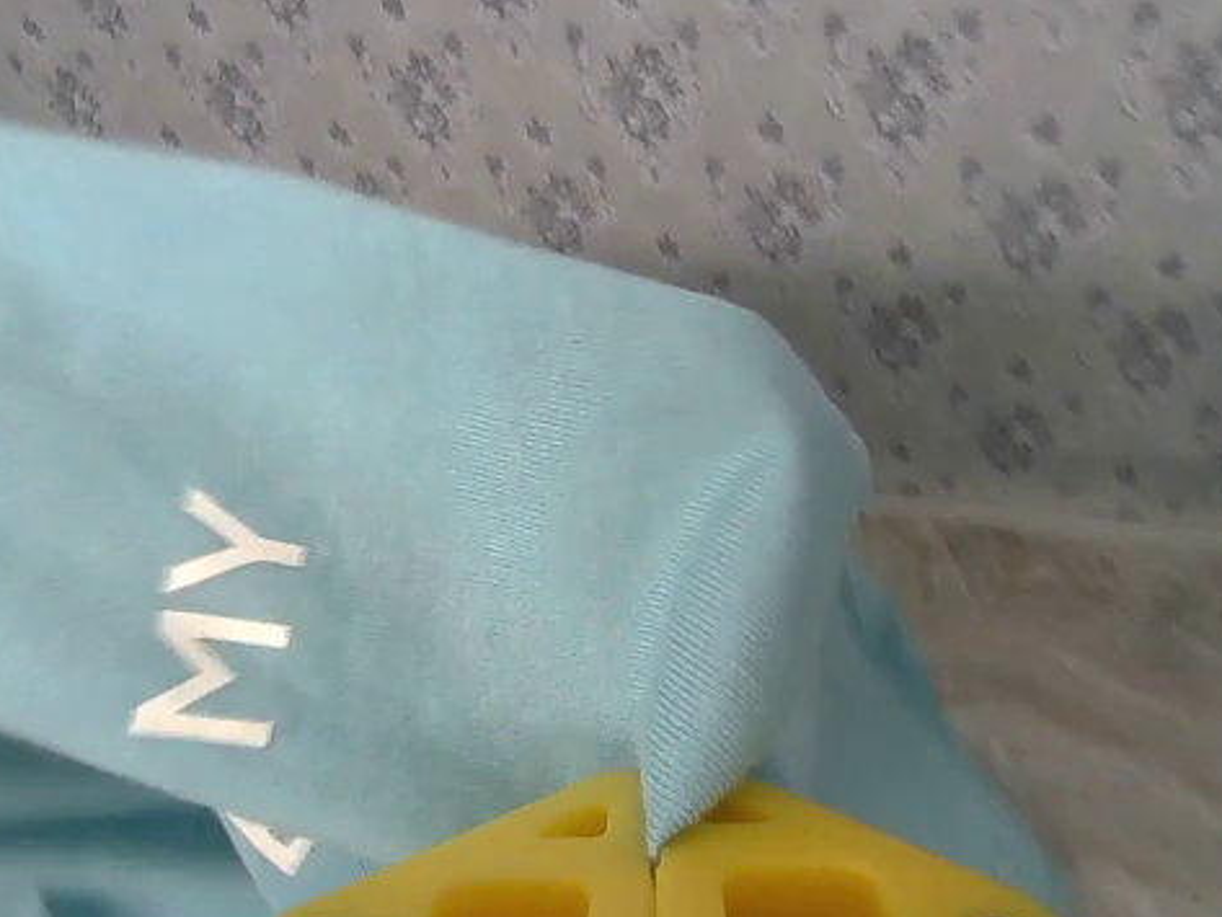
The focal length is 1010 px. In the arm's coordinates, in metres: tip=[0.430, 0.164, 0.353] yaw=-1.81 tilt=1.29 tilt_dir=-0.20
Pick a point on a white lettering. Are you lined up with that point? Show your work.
White lettering: at (187, 639)
Going straight down, the gripper lands at: (652, 814)
Error right in the image ~ -0.058 m
Error up in the image ~ 0.029 m
Image right, in the arm's axes = (cos(yaw), sin(yaw)) = (cos(-1.81), sin(-1.81)) = (-0.237, -0.972)
Image up, in the arm's axes = (-sin(yaw), cos(yaw)) = (0.972, -0.237)
Move = error right * image right + error up * image up = -0.058 * (-0.237, -0.972) + 0.029 * (0.972, -0.237) = (0.042, 0.050) m
Target = tip + move = (0.430, 0.164) + (0.042, 0.050) = (0.472, 0.214) m
Distance to move = sqrt(0.042**2 + 0.050**2) = 0.065 m
Lined up (within 0.02 m)? 0.065 >= 0.02, so no
